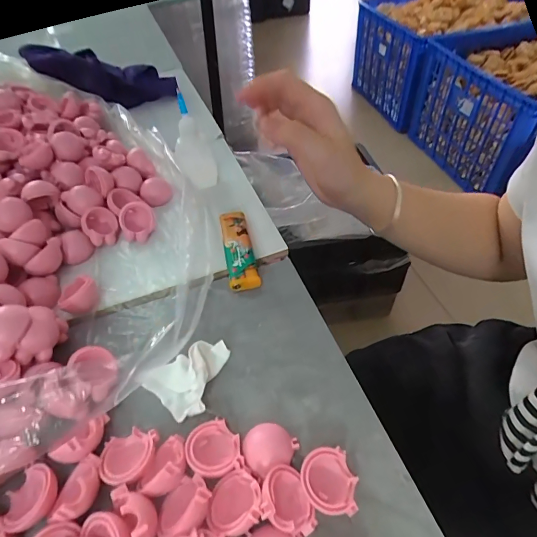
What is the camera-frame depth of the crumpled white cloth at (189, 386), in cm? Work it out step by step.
Opposite edges: (147, 390), (223, 341)
Real size parallel to the image plane ≈ 5.6 cm
Size in pixels = √((223 - 147)² + (390 - 341)²) = 90 px
Focal length ≈ 370 px
Distance = focal length · real size / size in pixels = 370 · 5.6 / 90 = 23.0 cm
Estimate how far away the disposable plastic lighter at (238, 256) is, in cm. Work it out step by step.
Opposite edges: (233, 211), (246, 290)
Real size parallel to the image plane ≈ 6.6 cm
Size in pixels = √((246 - 233)² + (290 - 211)²) = 80 px
Distance = focal length · real size / size in pixels = 370 · 6.6 / 80 = 30.5 cm
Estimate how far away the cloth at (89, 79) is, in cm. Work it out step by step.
Opposite edges: (18, 51), (177, 95)
Real size parallel to the image plane ≈ 20.5 cm
Size in pixels = √((177 - 18)² + (95 - 51)²) = 165 px
Distance = focal length · real size / size in pixels = 370 · 20.5 / 165 = 46.0 cm
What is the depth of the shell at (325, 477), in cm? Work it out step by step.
Opposite edges: (329, 447), (329, 515)
Real size parallel to the image plane ≈ 3.6 cm
Size in pixels = 515 - 447 = 68 px
Distance = focal length · real size / size in pixels = 370 · 3.6 / 68 = 19.6 cm
